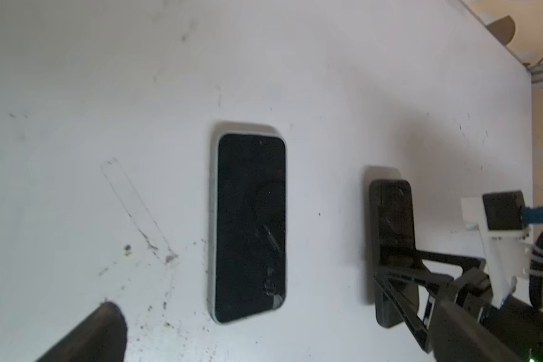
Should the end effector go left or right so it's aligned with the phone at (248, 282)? left
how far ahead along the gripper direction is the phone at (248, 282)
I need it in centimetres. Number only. 13.1
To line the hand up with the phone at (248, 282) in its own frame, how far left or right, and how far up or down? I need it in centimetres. 2.5 left; 13.5 down
